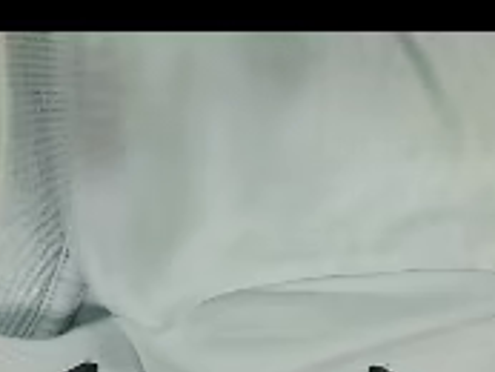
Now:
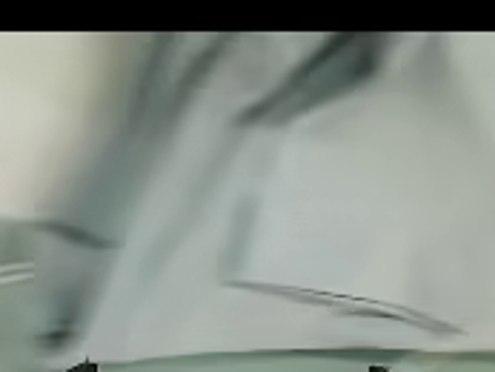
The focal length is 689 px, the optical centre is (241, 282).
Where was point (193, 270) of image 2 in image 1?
[226, 311]
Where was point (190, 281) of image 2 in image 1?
[226, 324]
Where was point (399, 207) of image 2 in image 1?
out of view
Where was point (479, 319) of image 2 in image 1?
out of view
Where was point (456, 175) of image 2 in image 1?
out of view
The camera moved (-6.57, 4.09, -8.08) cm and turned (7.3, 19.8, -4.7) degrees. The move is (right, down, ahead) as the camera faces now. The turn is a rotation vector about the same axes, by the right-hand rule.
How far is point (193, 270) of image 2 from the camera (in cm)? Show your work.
In image 1: (226, 311)
Lens distortion: small
Corrected for the turn = (226, 311) rotated by (-7.3, -19.8, 4.7) degrees = (-33, 394)
Shift in x = -33 - 193 = -226 px
Pixels from centre = -33 - 241 = -274 px
Depth = (focal length * move right - pixels from centre * move ahead) / shift = (689 * (-6.57) - (-274) * (-8.08)) / (-226) = (-4526.73 - 2213.92) / (-226) = -6740.65 / (-226) = 29.8 cm
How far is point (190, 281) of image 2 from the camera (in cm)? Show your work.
In image 1: (226, 324)
Lens distortion: small
Corrected for the turn = (226, 324) rotated by (-7.3, -19.8, 4.7) degrees = (-34, 409)
Shift in x = -34 - 190 = -224 px
Pixels from centre = -34 - 241 = -275 px
Depth = (focal length * move right - pixels from centre * move ahead) / shift = (689 * (-6.57) - (-275) * (-8.08)) / (-224) = (-4526.73 - 2222) / (-224) = -6748.73 / (-224) = 30.1 cm
